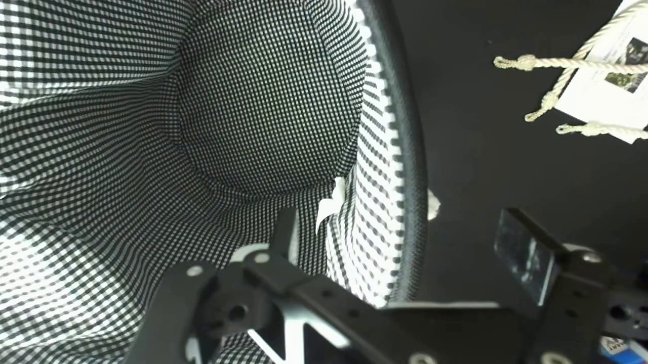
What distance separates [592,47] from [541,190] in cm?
22.3

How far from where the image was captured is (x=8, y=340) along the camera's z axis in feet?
0.947

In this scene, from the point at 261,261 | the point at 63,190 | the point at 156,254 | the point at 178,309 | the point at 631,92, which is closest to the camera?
the point at 178,309

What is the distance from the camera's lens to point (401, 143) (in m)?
0.156

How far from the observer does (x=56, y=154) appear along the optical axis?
0.315 metres

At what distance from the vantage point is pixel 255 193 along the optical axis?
2.223 feet

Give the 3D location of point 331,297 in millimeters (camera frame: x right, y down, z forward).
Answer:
(1, 28, 90)

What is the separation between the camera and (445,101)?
592 millimetres

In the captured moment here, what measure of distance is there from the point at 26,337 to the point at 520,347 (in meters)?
0.360

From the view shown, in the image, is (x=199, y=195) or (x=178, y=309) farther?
(x=199, y=195)

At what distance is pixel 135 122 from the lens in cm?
50.4

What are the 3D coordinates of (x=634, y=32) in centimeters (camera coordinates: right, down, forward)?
(43.6, -21.4, 52.6)

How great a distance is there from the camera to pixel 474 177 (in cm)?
61.9

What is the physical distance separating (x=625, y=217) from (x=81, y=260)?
2.456 ft

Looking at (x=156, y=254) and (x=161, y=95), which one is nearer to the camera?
(x=156, y=254)

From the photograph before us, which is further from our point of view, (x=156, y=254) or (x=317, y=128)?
(x=317, y=128)

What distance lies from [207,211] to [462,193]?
424 millimetres

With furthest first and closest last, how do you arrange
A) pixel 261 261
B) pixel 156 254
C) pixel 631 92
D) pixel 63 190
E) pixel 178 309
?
pixel 631 92, pixel 156 254, pixel 63 190, pixel 261 261, pixel 178 309

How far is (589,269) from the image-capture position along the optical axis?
11.0 centimetres

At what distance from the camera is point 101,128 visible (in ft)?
1.296

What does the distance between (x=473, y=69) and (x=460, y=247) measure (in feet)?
0.993

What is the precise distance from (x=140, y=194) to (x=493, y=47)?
1.765 feet

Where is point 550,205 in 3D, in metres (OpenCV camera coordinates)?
(0.370, 0.037, 0.614)
